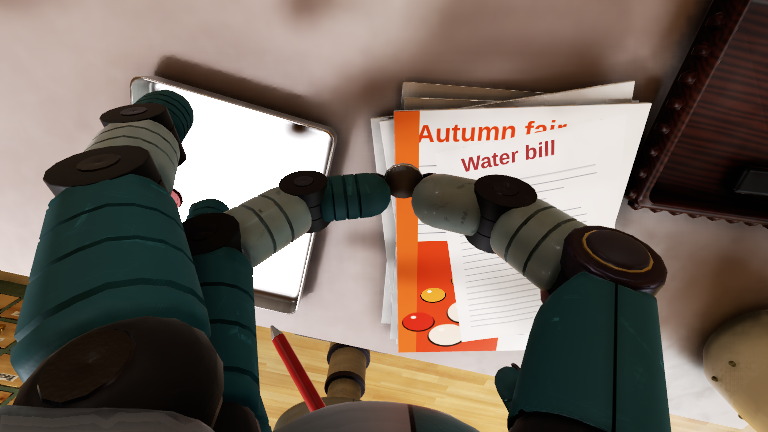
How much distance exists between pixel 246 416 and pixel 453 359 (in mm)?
353

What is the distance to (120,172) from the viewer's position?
9.7 cm

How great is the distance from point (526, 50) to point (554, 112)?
5.5cm

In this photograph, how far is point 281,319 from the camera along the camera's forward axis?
0.364 metres

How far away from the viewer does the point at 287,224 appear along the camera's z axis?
15.0cm

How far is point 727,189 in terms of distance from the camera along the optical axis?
0.280 metres

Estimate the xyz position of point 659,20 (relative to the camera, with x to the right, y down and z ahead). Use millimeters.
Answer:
(210, -149, 238)

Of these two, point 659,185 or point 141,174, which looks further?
point 659,185

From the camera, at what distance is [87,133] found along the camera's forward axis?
275 millimetres

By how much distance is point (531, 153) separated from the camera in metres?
0.251

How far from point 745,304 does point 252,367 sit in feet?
1.697

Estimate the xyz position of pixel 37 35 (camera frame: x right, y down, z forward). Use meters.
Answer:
(-0.271, -0.141, 0.244)

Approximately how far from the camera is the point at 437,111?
0.783 ft

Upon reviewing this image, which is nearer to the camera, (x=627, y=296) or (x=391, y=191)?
(x=627, y=296)

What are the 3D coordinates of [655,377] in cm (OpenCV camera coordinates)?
(7.4, 4.4, 8.5)

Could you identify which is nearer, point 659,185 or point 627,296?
point 627,296

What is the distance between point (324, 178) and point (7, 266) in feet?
1.355

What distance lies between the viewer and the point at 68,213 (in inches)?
3.16

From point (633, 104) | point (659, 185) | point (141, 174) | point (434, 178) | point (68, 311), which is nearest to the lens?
point (68, 311)

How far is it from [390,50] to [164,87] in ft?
0.617

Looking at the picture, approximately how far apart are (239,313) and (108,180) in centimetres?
5.5

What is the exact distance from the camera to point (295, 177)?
170 mm

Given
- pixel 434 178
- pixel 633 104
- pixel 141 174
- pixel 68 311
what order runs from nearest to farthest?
pixel 68 311 < pixel 141 174 < pixel 434 178 < pixel 633 104
